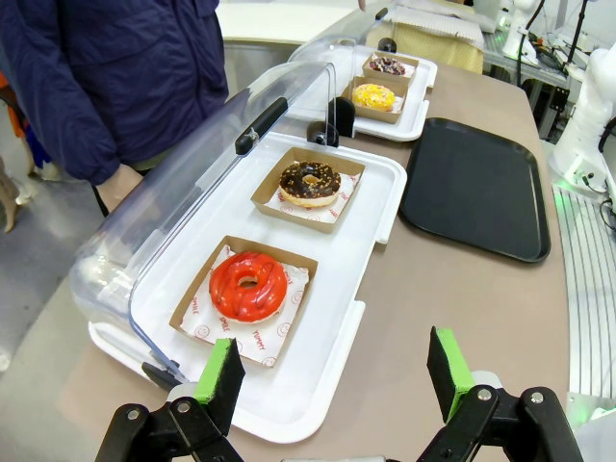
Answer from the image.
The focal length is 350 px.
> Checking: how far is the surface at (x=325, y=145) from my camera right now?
0.586 m
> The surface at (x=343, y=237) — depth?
0.484 m
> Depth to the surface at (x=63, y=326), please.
1.405 m
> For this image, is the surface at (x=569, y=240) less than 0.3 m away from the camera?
no
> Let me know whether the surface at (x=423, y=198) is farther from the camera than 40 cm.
yes
